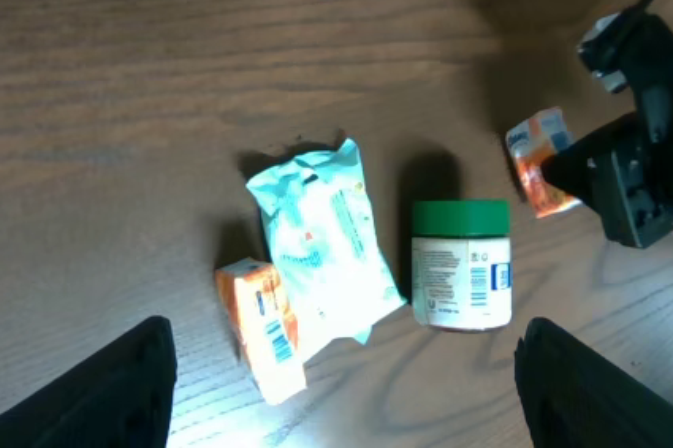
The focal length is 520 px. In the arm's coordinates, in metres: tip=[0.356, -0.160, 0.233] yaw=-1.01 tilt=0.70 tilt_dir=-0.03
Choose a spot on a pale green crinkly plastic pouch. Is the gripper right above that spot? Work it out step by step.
Pale green crinkly plastic pouch: at (309, 192)
Spot straight below the gripper: (173, 256)
Error right in the image ≈ 0.079 m
Error up in the image ≈ 0.040 m
Image right, in the arm's axes = (cos(yaw), sin(yaw)) = (cos(-1.01), sin(-1.01)) = (0.532, -0.847)
Image up, in the arm's axes = (-sin(yaw), cos(yaw)) = (0.847, 0.532)
Move = error right × image right + error up × image up = 0.079 × (0.532, -0.847) + 0.040 × (0.847, 0.532) = (0.076, -0.046) m
New position = tip + move = (0.356, -0.160) + (0.076, -0.046) = (0.432, -0.206) m
Length of the move = √(0.076² + (-0.046)²) = 0.089 m
Lined up (within 0.02 m)? 0.089 ≥ 0.02, so no
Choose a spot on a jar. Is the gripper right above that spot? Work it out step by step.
Jar: at (460, 227)
Spot straight below the gripper: (173, 256)
Error right in the image ≈ 0.168 m
Error up in the image ≈ 0.020 m
Image right, in the arm's axes = (cos(yaw), sin(yaw)) = (cos(-1.01), sin(-1.01)) = (0.532, -0.847)
Image up, in the arm's axes = (-sin(yaw), cos(yaw)) = (0.847, 0.532)
Move = error right × image right + error up × image up = 0.168 × (0.532, -0.847) + 0.020 × (0.847, 0.532) = (0.106, -0.132) m
New position = tip + move = (0.356, -0.160) + (0.106, -0.132) = (0.462, -0.292) m
Length of the move = √(0.106² + (-0.132)²) = 0.169 m
Lined up (within 0.02 m)? 0.169 ≥ 0.02, so no
